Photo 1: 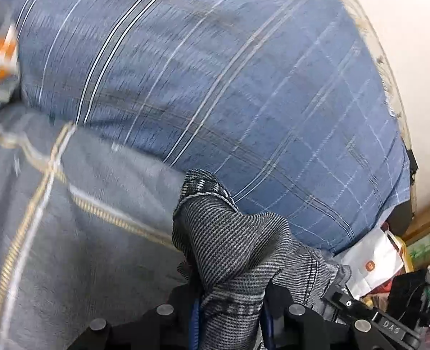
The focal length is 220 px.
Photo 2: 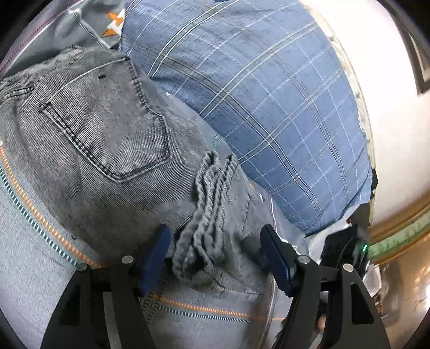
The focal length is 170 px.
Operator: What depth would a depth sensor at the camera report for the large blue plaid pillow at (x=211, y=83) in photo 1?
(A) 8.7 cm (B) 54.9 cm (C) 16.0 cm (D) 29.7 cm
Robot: D
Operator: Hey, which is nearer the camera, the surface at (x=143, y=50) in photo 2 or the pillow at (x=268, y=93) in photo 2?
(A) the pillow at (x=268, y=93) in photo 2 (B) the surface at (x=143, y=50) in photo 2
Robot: B
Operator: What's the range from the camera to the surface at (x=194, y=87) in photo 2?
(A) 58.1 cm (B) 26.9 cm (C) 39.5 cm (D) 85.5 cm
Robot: B
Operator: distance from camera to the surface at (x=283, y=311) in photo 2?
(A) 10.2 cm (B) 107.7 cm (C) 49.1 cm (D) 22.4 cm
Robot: D
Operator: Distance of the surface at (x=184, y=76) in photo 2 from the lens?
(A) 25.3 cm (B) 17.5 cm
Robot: A
